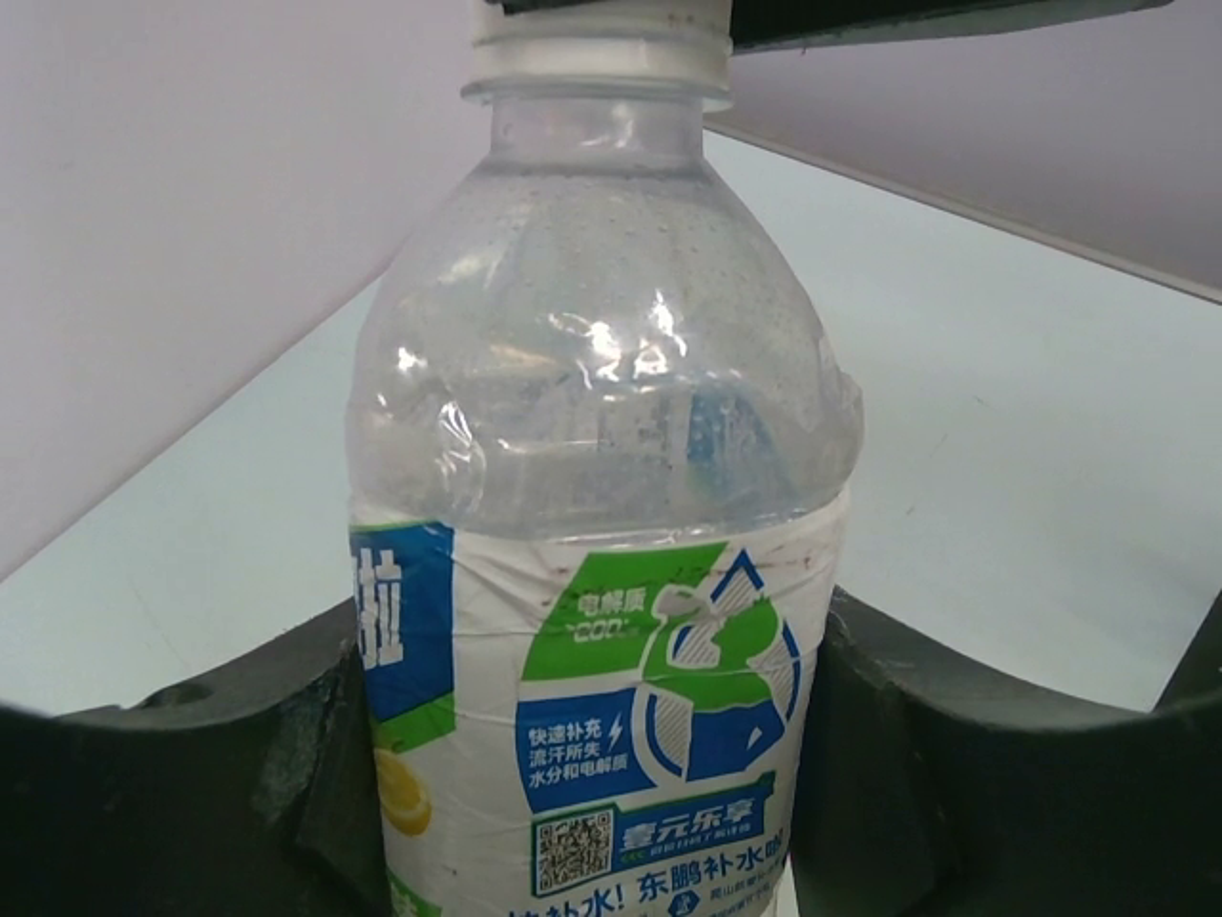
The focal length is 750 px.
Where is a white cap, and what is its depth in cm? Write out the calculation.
Pixel: (604, 39)
Opposite edges: (474, 42), (728, 52)
Span in pixels = sqrt((728 - 474)^2 + (52 - 42)^2) = 254 px
True span: about 3.0 cm
Depth = focal length * true span / span in pixels = 750 * 3.0 / 254 = 8.9 cm
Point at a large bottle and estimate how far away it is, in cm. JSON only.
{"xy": [604, 411], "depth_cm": 8.1}
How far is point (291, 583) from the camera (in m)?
0.56
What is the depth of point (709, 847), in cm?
9.6
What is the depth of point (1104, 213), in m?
0.61
